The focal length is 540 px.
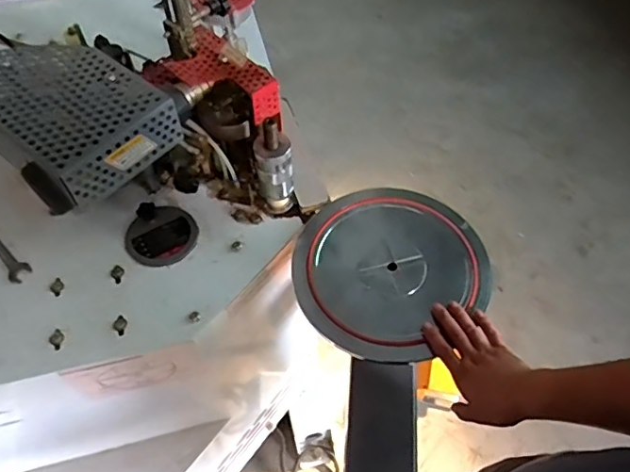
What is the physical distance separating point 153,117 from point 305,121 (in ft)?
4.998

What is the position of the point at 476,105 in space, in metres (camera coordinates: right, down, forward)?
(0.758, -0.609, 2.521)

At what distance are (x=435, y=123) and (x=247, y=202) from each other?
1.576 meters

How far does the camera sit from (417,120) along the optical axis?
2.262 metres

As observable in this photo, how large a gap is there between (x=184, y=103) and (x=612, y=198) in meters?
2.001

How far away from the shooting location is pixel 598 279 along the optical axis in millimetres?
1907

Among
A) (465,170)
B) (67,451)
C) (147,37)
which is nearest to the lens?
(67,451)

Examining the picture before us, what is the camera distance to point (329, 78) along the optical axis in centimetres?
215.8

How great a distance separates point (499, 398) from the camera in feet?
2.078

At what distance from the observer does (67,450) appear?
3.293 ft

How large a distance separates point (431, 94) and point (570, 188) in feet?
2.519

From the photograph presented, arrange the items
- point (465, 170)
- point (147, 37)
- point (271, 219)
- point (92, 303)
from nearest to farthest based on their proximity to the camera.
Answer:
point (92, 303) < point (271, 219) < point (147, 37) < point (465, 170)

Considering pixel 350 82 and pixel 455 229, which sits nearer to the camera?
pixel 455 229

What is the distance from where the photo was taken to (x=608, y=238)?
205.1 cm

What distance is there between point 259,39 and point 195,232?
1.537 ft

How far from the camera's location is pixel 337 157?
87.21 inches

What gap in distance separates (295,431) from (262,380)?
0.540 ft

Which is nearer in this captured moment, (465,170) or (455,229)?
(455,229)

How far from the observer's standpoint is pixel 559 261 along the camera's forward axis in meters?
1.925

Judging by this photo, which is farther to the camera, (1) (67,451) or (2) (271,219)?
(1) (67,451)

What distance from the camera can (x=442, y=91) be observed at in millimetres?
2530

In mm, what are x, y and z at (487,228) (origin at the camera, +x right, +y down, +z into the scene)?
(625, -28, 1945)

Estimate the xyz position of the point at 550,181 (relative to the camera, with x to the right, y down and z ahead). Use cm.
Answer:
(94.7, -22.0, 215.1)
